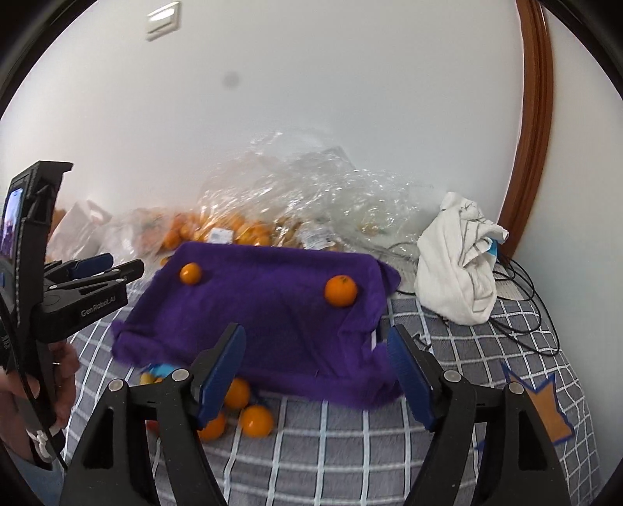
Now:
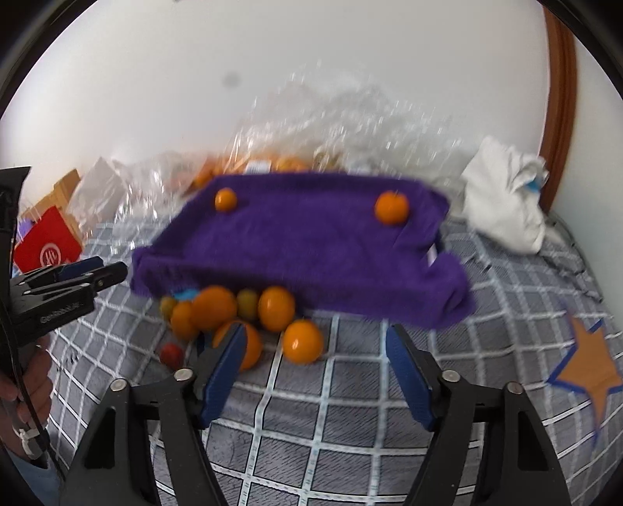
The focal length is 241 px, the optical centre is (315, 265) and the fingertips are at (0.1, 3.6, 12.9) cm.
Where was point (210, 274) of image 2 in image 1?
[178, 355]
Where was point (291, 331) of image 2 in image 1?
[247, 413]
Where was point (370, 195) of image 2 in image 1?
[323, 272]
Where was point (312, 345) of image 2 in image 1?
[264, 424]
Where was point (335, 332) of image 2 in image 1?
[284, 411]
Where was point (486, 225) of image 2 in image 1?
[432, 305]
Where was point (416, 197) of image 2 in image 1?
[366, 275]
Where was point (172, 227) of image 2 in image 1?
[143, 300]
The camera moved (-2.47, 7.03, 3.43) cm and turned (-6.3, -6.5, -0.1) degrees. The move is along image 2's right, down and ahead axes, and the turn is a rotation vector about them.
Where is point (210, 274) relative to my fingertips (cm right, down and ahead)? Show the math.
Match in image 1: (178, 355)
Lens distortion: too large to triangulate
Depth by eye ~ 21.5 cm
Right of the camera ~ -10.2 cm
Down from the camera ~ 0.9 cm
From the fingertips = (right, down, depth) - fingertips = (-10.2, 0.9, 21.5) - (0.1, 3.6, 12.9) = (-10.3, -2.7, 8.6) cm
Would closing now pinch that exact spot? no
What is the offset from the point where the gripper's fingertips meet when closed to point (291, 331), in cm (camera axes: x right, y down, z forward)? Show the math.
Match in image 1: (247, 413)
Lens distortion: too large to triangulate
Depth by eye ~ 17.5 cm
Right of the camera ~ -1.8 cm
Down from the camera ~ 5.0 cm
From the fingertips = (right, down, depth) - fingertips = (-1.8, 5.0, 17.5) - (0.1, 3.6, 12.9) = (-1.9, 1.4, 4.6) cm
Would closing now pinch that exact spot? no
